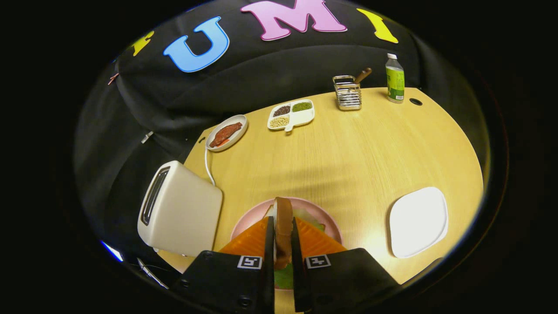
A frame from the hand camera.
From where the picture was taken, point column 322, row 104 is about 465 mm away.
The distance between the camera and point column 373, row 199 comes out to 215 mm.
Looking at point column 386, row 230 and the wooden table at column 357, row 148, what sits nearer the lens is point column 386, row 230.
The estimated distance from the wooden table at column 357, row 148 to point column 373, row 199 is 142 mm.
From point column 278, row 158 to point column 222, row 161 it is 202 mm.
